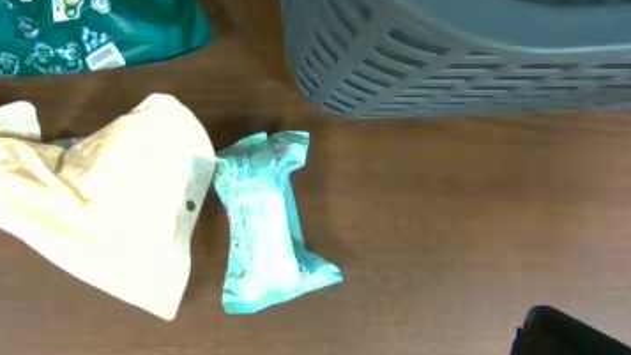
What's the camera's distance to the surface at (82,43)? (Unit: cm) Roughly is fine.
36 centimeters
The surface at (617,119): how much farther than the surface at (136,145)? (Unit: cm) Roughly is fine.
13 centimeters
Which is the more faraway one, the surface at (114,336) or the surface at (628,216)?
The surface at (628,216)
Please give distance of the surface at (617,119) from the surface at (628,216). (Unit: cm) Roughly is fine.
8 centimeters
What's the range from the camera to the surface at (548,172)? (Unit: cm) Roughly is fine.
48 centimeters
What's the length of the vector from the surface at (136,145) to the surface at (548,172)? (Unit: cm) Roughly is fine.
32 centimeters
